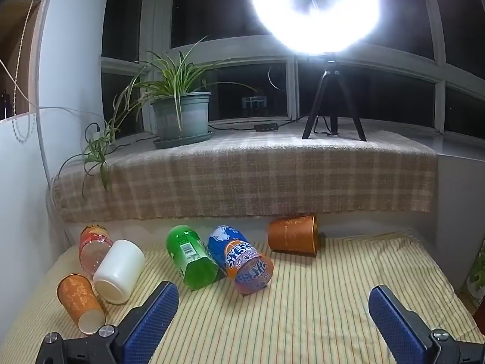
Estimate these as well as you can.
<question>closer one? the white paper cup seen at x=115, y=277 / the orange patterned cup seen at x=295, y=236</question>
<answer>the white paper cup</answer>
<question>Set the gripper width for the orange patterned cup seen at x=295, y=236: how wide is it (mm)?</question>
<answer>62mm</answer>
<question>How far off is the green bottle seen at x=198, y=269 from whoever took this picture (mm)?</question>
<answer>335mm</answer>
<question>How much length does the orange patterned cup seen at x=295, y=236 have (mm)?</question>
<answer>90mm</answer>
